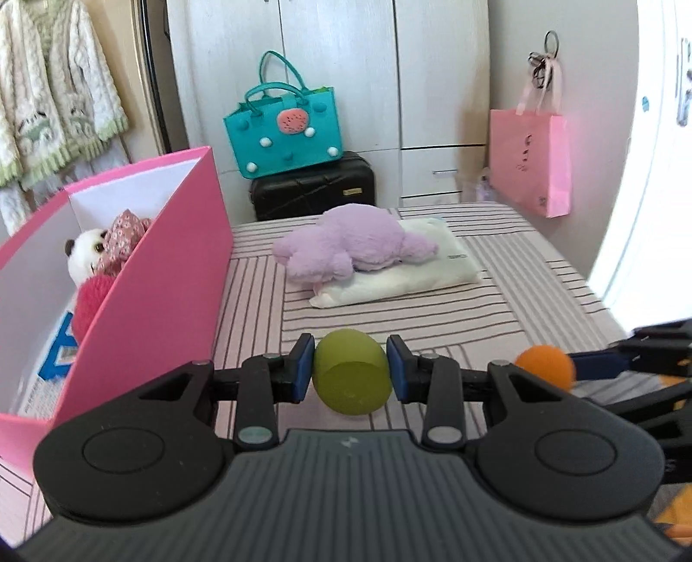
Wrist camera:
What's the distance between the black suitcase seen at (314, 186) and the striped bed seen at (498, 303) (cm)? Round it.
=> Measured point to point, the black suitcase seen at (314, 186) and the striped bed seen at (498, 303) are 68 centimeters apart.
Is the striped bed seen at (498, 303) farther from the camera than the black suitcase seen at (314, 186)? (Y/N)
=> N
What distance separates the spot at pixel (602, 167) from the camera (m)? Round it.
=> Relative to the camera, the spot at pixel (602, 167) sits at a depth of 0.52 meters.
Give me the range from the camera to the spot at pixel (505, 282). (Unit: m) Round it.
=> Along the camera's viewing axis, the spot at pixel (505, 282) is 0.26 meters out.
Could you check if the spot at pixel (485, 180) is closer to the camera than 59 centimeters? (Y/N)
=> N
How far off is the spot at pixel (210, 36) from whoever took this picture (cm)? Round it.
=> The spot at pixel (210, 36) lies at roughly 72 centimeters from the camera.
